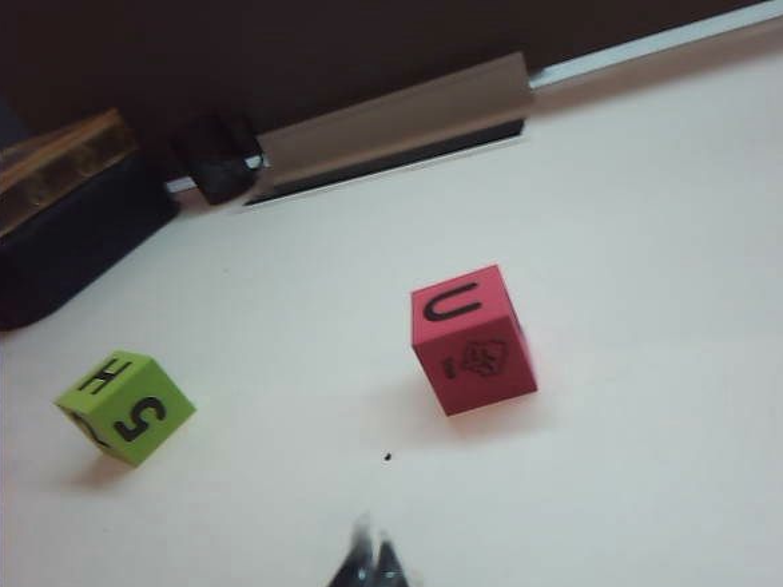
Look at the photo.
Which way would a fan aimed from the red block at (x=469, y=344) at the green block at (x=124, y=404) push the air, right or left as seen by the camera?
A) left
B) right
A
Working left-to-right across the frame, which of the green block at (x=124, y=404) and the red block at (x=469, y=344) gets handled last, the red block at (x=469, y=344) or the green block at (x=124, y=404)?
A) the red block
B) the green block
A
